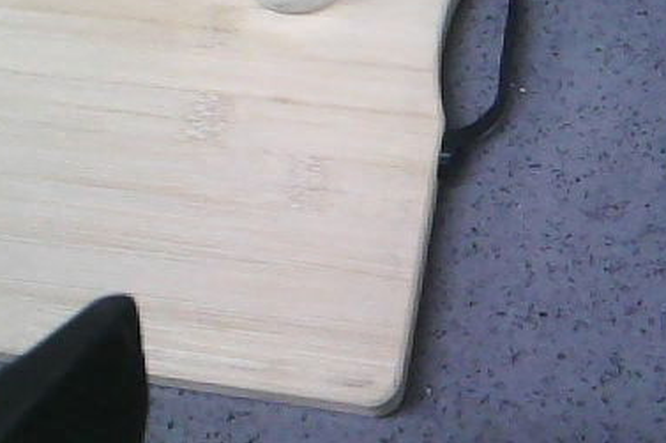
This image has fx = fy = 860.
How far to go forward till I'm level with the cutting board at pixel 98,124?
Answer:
19.1 cm or so.
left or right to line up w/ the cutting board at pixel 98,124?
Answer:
My answer: left.
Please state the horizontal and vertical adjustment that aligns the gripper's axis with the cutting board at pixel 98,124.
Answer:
Move the gripper 12.0 cm left and 4.1 cm down.
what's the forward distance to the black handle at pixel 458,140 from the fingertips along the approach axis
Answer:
Still 18.4 cm.
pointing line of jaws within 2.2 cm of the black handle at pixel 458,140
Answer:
no
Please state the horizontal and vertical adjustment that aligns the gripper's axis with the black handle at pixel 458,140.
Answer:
The alignment correction needed for the black handle at pixel 458,140 in the gripper's frame is 0.9 cm right and 4.5 cm down.
